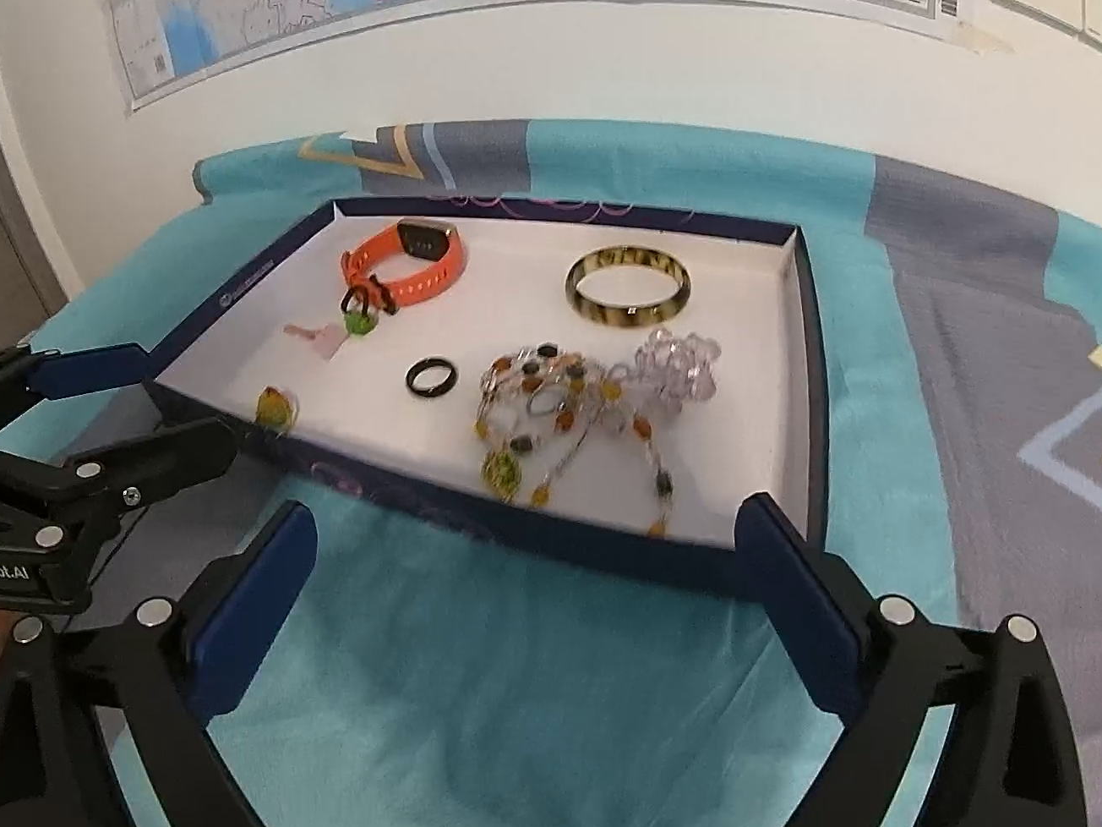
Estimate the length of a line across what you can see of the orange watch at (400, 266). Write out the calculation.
True span ≈ 6.2 cm
Endpoints: (357, 288), (459, 237)
Apparent span = √((459 - 357)² + (288 - 237)²) = 114 px
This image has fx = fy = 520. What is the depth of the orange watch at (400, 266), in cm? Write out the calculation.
Distance = focal length × true span / apparent span = 520 × 6.2 / 114 = 28.3 cm
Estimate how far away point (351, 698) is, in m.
0.125
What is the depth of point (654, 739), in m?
0.107
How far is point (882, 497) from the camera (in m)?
0.149
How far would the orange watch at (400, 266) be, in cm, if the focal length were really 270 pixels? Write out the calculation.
Distance = focal length × true span / apparent span = 270 × 6.2 / 114 = 14.7 cm
